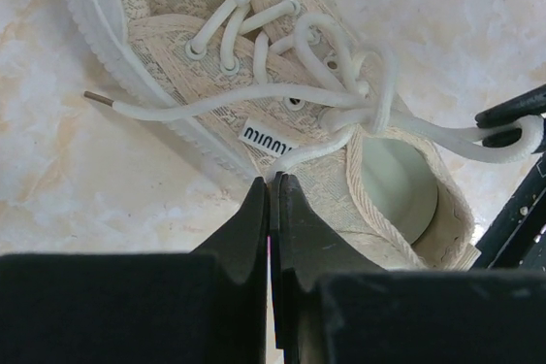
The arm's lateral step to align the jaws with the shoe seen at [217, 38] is 2.5cm to the left.
